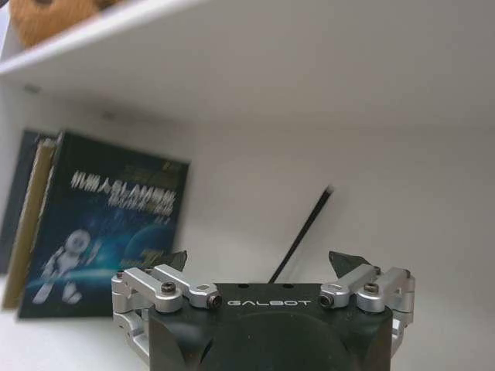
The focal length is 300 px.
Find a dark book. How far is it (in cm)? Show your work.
Position in the image: (101, 233)
Edge pixels: (81, 317), (126, 148)
Span in pixels = √((126 − 81)² + (317 − 148)²) = 175 px
Real span ≈ 24.9 cm
Distance from the camera = focal length × real span / span in pixels = 300 × 24.9 / 175 = 42.7 cm
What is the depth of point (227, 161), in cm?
45.2
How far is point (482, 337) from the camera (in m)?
0.25
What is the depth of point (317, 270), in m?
0.34
